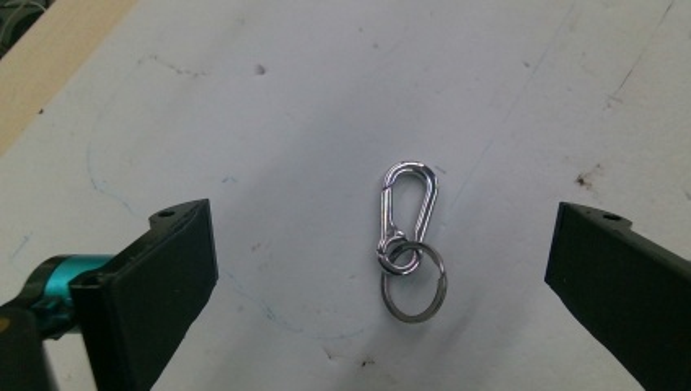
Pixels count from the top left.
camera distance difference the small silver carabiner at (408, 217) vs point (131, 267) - 3.4 inches
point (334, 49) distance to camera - 6.8 inches
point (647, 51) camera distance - 6.1 inches
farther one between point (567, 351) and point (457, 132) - point (457, 132)
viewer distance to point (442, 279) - 5.5 inches
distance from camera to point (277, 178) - 6.2 inches
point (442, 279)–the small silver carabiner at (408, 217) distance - 1.1 inches
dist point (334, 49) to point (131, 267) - 5.7 inches
